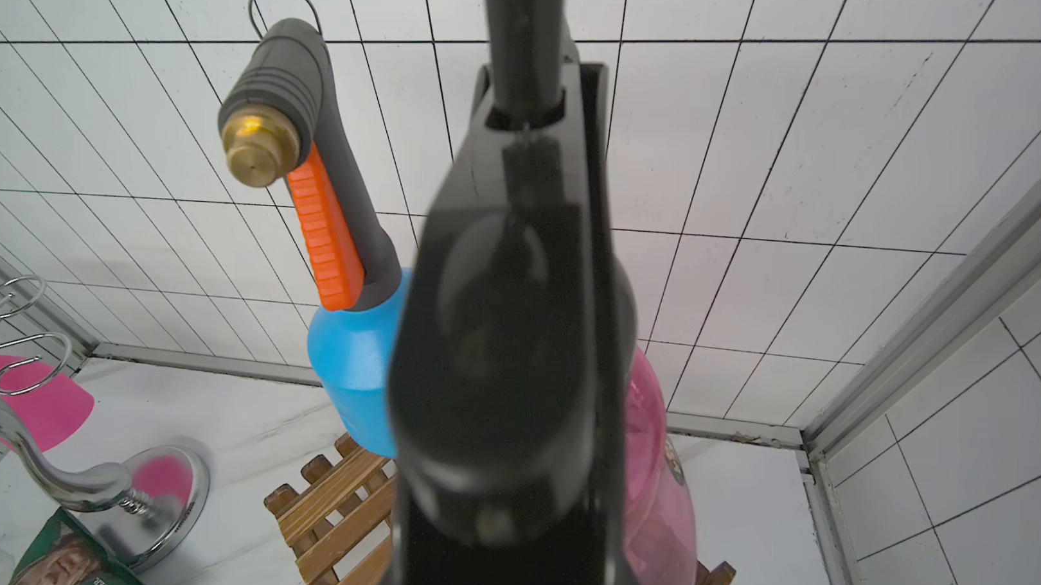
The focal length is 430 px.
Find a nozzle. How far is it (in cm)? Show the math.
Location: (257, 132)
Opposite edges: (252, 105), (271, 183)
Span in pixels = √((271 − 252)² + (183 − 105)²) = 80 px
True span ≈ 2.3 cm
Distance from the camera = focal length × true span / span in pixels = 430 × 2.3 / 80 = 12.4 cm
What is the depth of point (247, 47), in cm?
35.5
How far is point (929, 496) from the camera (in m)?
0.427
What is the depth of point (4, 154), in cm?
49.3
